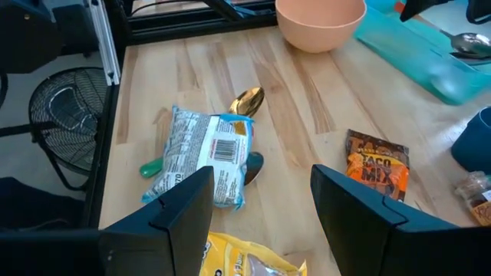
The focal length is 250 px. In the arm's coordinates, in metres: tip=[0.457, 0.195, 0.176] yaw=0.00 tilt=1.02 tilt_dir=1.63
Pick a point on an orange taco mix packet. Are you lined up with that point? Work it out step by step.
Orange taco mix packet: at (376, 164)
Spot straight below the gripper: (272, 257)
Gap right in the picture ≈ 0.129 m
Gap up in the picture ≈ 0.102 m
Picture right, in the arm's axes = (cos(yaw), sin(yaw)) = (cos(0.00), sin(0.00)) = (1.000, 0.000)
Picture up, in the arm's axes = (-sin(yaw), cos(yaw)) = (0.000, 1.000)
Move = gap right * picture right + gap up * picture up = 0.129 * (1.000, 0.000) + 0.102 * (0.000, 1.000) = (0.129, 0.102) m
Goal = tip + move = (0.457, 0.195) + (0.129, 0.102) = (0.586, 0.297) m
Distance to move = sqrt(0.129^2 + 0.102^2) = 0.164 m
Lined up (within 0.02 m)? 0.164 >= 0.02, so no
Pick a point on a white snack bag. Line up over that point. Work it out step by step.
White snack bag: at (203, 156)
Spot straight below the gripper: (272, 257)
Gap right in the picture ≈ -0.067 m
Gap up in the picture ≈ 0.092 m
Picture right, in the arm's axes = (cos(yaw), sin(yaw)) = (cos(0.00), sin(0.00)) = (1.000, 0.000)
Picture up, in the arm's axes = (-sin(yaw), cos(yaw)) = (0.000, 1.000)
Move = gap right * picture right + gap up * picture up = -0.067 * (1.000, 0.000) + 0.092 * (0.000, 1.000) = (-0.067, 0.092) m
Goal = tip + move = (0.457, 0.195) + (-0.067, 0.092) = (0.390, 0.287) m
Distance to move = sqrt((-0.067)^2 + 0.092^2) = 0.114 m
Lined up before the move (within 0.02 m)? 0.114 >= 0.02, so no
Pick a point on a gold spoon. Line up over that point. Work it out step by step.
Gold spoon: at (247, 100)
Spot straight below the gripper: (272, 257)
Gap right in the picture ≈ -0.023 m
Gap up in the picture ≈ 0.204 m
Picture right, in the arm's axes = (cos(yaw), sin(yaw)) = (cos(0.00), sin(0.00)) = (1.000, 0.000)
Picture up, in the arm's axes = (-sin(yaw), cos(yaw)) = (0.000, 1.000)
Move = gap right * picture right + gap up * picture up = -0.023 * (1.000, 0.000) + 0.204 * (0.000, 1.000) = (-0.023, 0.204) m
Goal = tip + move = (0.457, 0.195) + (-0.023, 0.204) = (0.434, 0.399) m
Distance to move = sqrt((-0.023)^2 + 0.204^2) = 0.205 m
Lined up before the move (within 0.02 m)? 0.205 >= 0.02, so no
